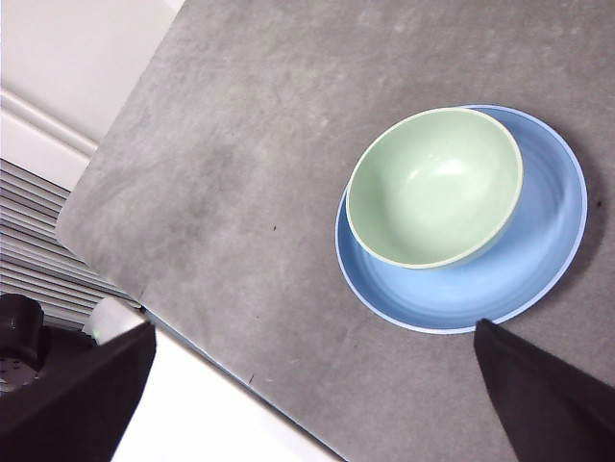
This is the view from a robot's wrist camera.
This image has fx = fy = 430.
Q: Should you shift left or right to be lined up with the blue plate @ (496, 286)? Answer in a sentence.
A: In the photo, the blue plate @ (496, 286) is found to the right of the gripper.
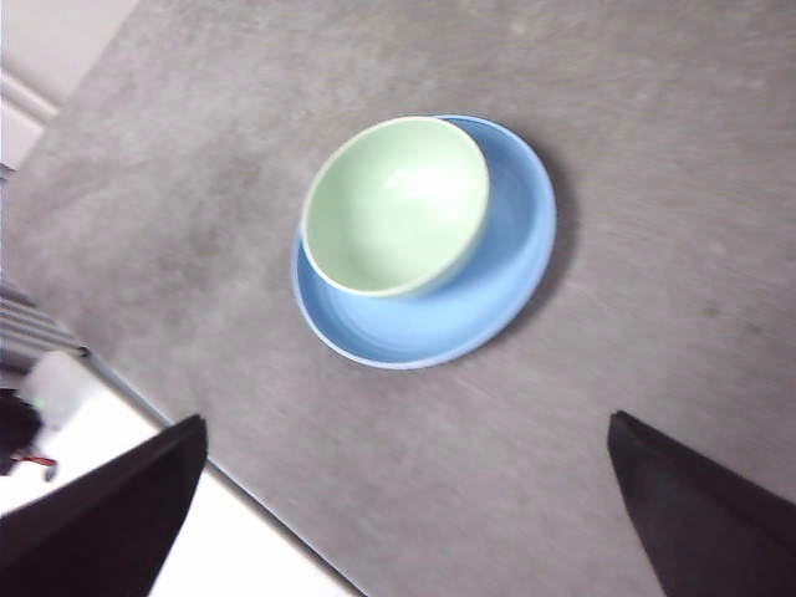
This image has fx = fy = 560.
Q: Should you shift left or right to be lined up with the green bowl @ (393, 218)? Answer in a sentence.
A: In the photo, the green bowl @ (393, 218) is found to the left of the gripper.
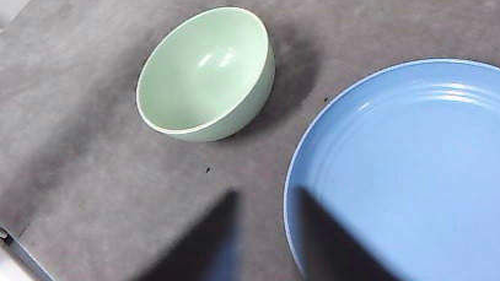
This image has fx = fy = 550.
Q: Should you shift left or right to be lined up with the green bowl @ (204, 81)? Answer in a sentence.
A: In the photo, the green bowl @ (204, 81) is found to the left of the gripper.
